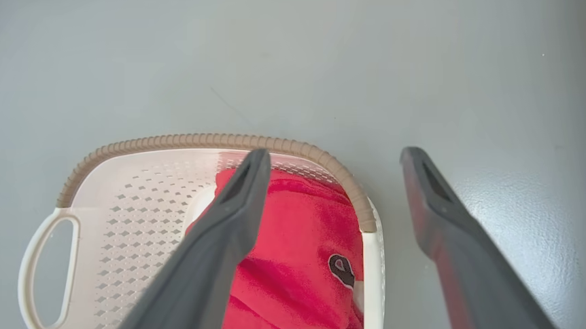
(1) Would the spot at [562, 73] be farther from the viewpoint than the spot at [141, 83]?
Solution: No
(2) Length of the straight line joining the spot at [11, 284] and the spot at [425, 70] in mm?
Solution: 667 mm
(3) Report the point-to-point distance between the spot at [516, 74] and the spot at [49, 144]. Use mm.
Solution: 660 mm
